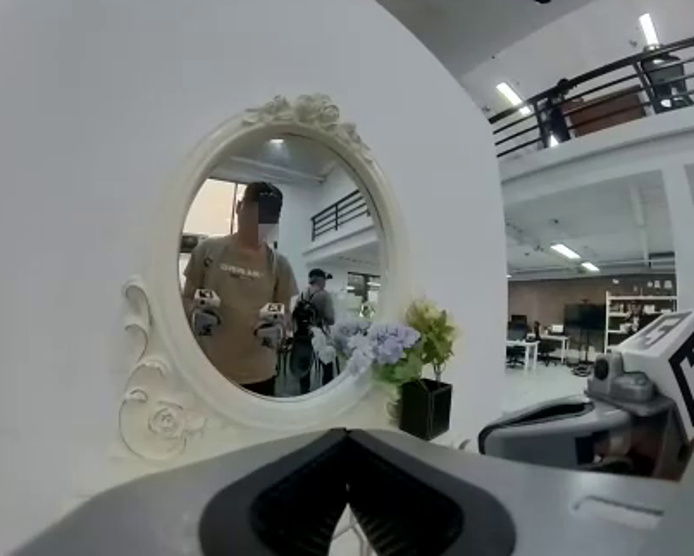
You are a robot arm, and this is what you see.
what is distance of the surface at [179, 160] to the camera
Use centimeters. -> 40 cm or so.
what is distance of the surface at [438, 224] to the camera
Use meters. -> 0.75 m.
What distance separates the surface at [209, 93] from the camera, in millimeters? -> 442 mm or so.
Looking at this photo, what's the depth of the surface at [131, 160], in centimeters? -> About 37 cm.
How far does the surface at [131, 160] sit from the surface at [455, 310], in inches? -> Best guess: 34 in.
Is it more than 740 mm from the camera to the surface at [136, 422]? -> No
